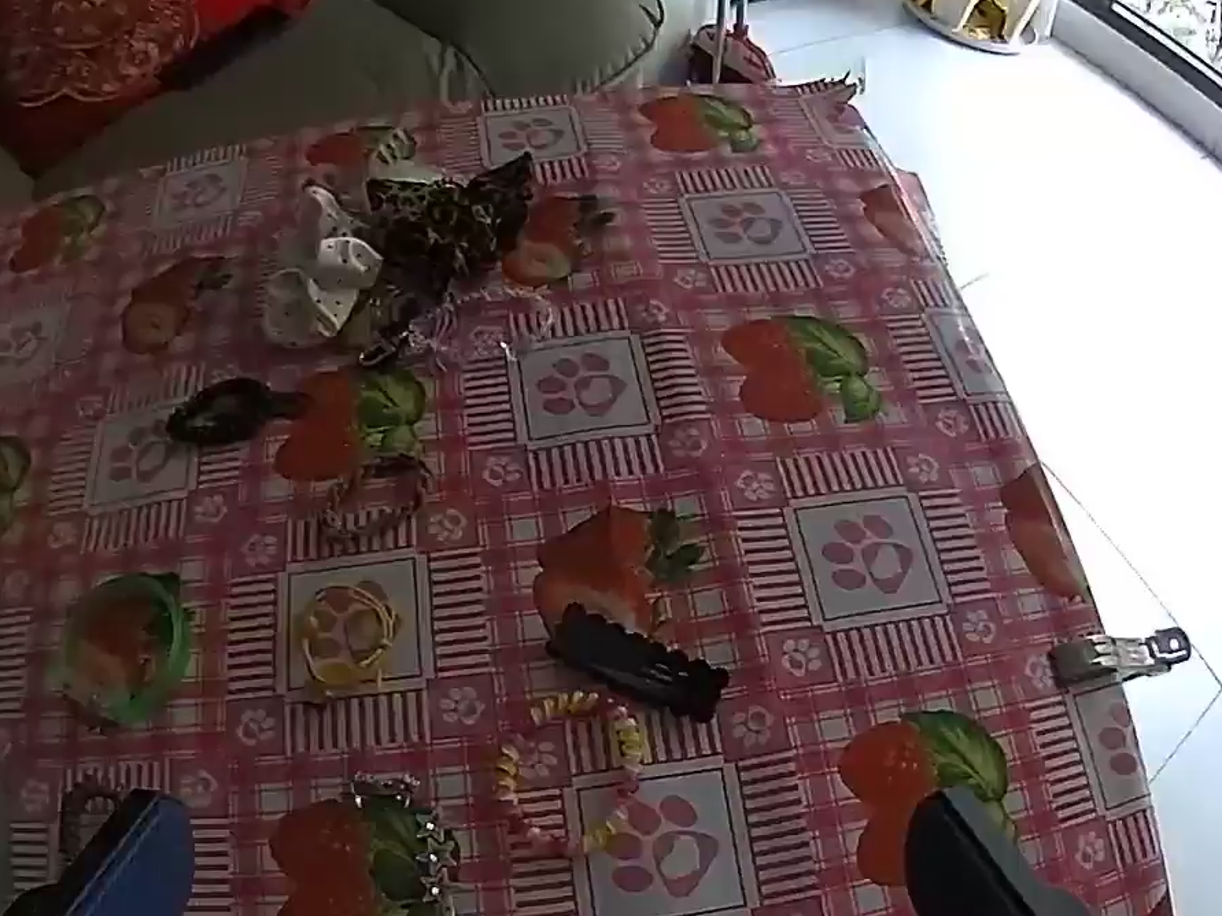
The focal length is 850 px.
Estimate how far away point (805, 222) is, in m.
0.511
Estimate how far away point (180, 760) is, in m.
0.367
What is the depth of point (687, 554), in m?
0.404
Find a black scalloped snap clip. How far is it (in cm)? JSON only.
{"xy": [663, 678], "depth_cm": 36.9}
